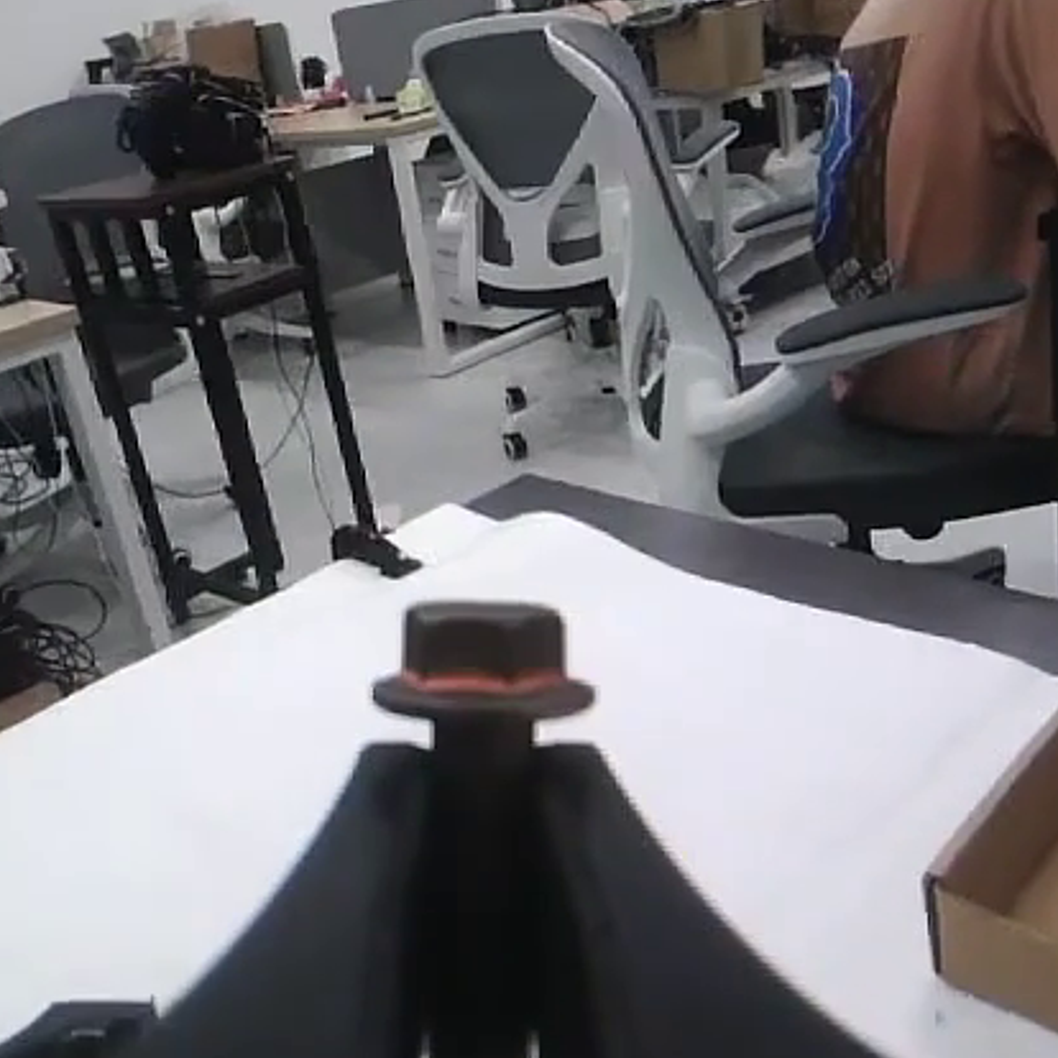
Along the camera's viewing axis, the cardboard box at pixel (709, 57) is 129.3 in out.
